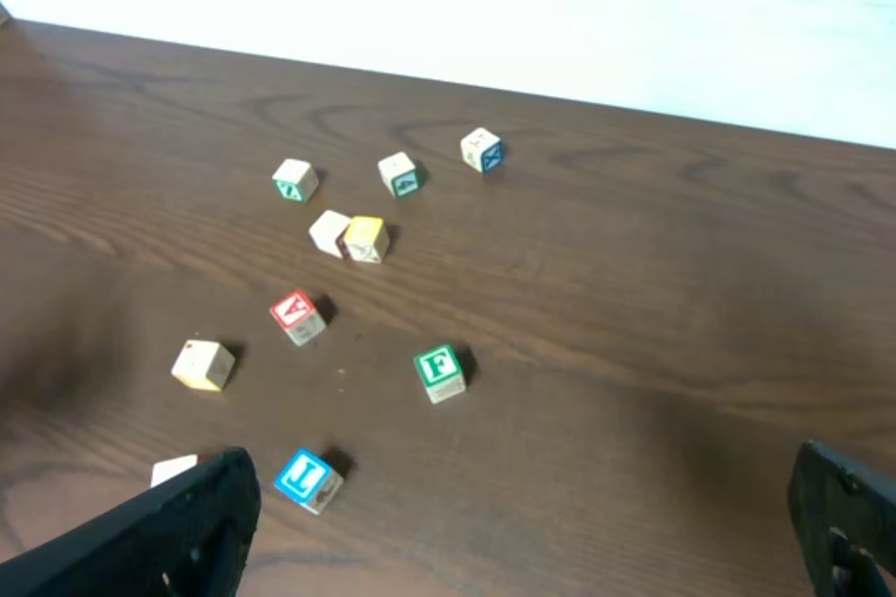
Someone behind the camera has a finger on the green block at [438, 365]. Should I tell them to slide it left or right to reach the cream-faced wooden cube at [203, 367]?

Left

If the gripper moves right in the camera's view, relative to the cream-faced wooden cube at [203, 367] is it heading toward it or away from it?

Away from it

